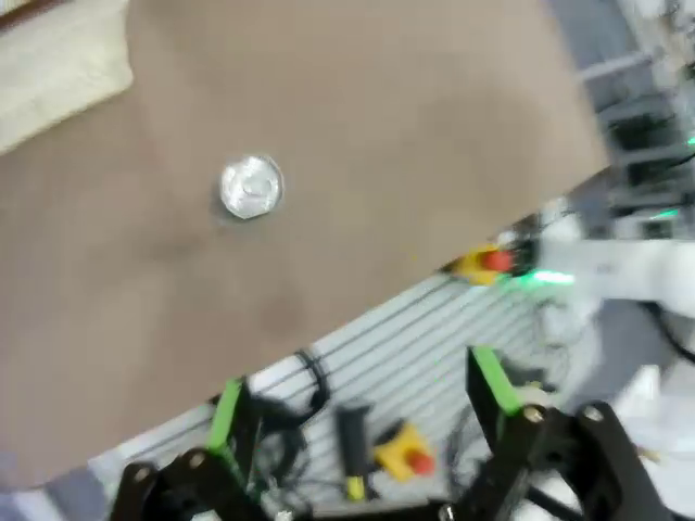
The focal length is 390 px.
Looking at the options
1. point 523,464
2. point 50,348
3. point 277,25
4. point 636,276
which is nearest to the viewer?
point 523,464

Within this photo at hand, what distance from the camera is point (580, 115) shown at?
68.1cm

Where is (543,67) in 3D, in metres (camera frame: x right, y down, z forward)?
(0.385, -0.392, 0.636)

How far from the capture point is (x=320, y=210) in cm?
45.5

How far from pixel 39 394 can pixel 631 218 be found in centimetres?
313.8

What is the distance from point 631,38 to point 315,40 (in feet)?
12.520

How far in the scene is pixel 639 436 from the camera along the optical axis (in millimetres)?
645

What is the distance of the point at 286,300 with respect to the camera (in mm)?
441

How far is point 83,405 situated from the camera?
349 mm

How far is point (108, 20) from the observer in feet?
1.094

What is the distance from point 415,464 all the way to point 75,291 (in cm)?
53.2

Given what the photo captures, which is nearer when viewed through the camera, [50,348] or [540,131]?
[50,348]

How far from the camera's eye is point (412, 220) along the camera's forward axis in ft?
1.660

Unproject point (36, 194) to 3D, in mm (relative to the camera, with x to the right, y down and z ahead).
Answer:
(-335, -78, 323)

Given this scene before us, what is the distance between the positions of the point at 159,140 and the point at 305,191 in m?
0.178

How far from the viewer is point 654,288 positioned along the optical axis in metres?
0.525

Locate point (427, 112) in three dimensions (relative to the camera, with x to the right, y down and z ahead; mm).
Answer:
(112, -217, 515)

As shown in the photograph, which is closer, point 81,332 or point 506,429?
point 506,429

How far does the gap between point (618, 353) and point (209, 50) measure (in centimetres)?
271.2

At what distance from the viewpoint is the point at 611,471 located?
78 mm

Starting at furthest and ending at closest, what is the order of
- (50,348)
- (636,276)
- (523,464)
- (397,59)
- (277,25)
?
(636,276)
(397,59)
(277,25)
(50,348)
(523,464)

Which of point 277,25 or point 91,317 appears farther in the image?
point 277,25

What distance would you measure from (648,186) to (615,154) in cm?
32.2
